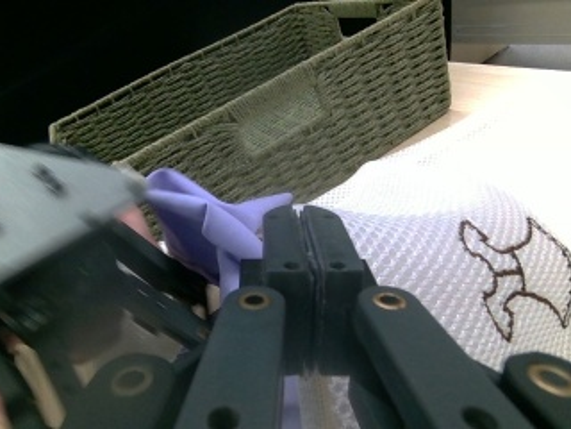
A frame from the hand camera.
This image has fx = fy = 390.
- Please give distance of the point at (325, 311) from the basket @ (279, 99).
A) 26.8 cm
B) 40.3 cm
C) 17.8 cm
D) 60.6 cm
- A
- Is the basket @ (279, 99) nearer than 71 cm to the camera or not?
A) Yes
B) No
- A
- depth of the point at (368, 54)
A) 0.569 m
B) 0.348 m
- B
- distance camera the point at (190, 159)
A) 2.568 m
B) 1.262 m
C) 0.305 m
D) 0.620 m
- C
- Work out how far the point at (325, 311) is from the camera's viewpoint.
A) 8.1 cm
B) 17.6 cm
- A
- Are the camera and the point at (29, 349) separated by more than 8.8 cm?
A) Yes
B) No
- A
